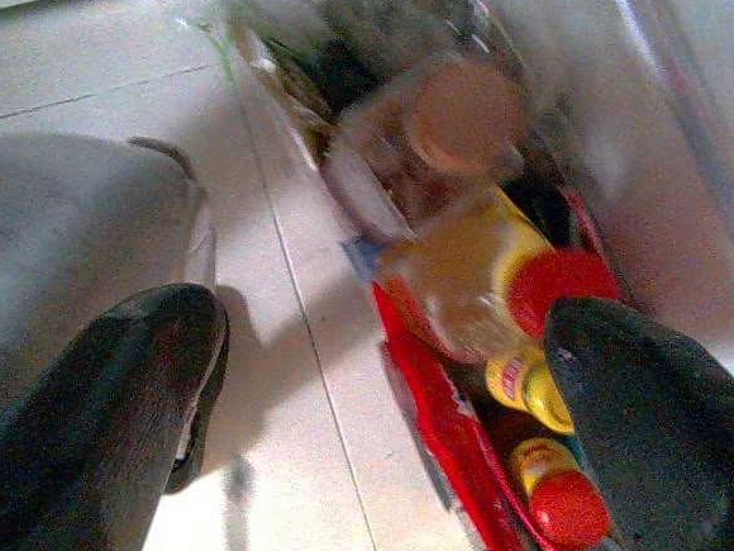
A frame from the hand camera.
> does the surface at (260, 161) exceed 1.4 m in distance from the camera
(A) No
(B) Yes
A
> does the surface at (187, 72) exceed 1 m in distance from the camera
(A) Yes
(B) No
B
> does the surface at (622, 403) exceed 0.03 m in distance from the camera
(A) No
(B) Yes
B
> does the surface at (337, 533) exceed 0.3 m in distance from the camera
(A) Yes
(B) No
A
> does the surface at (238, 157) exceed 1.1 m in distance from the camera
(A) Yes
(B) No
B
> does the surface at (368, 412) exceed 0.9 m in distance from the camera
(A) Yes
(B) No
B
